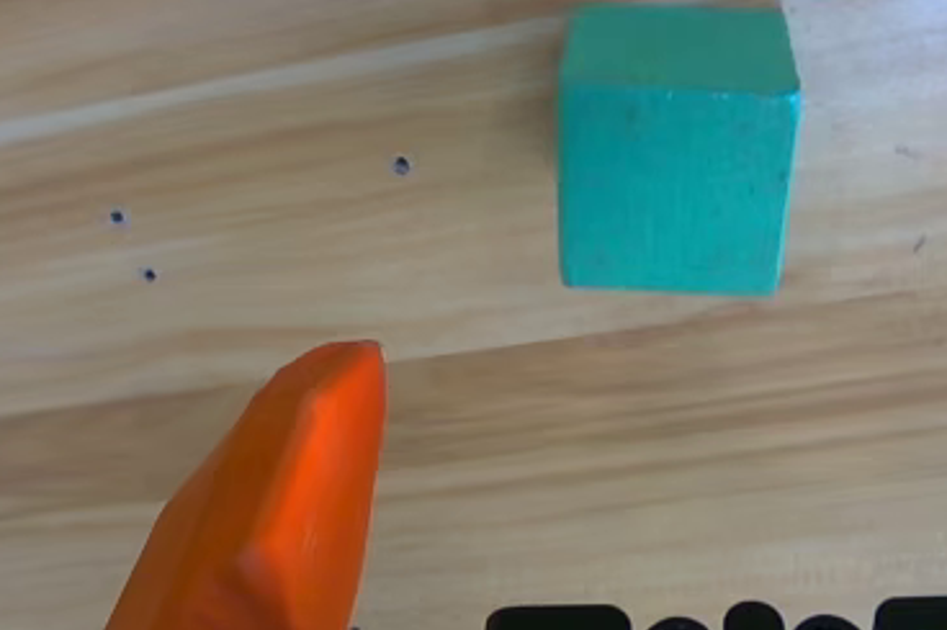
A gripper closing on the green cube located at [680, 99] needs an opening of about 3.9 centimetres.
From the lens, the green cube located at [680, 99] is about 16.4 centimetres away.
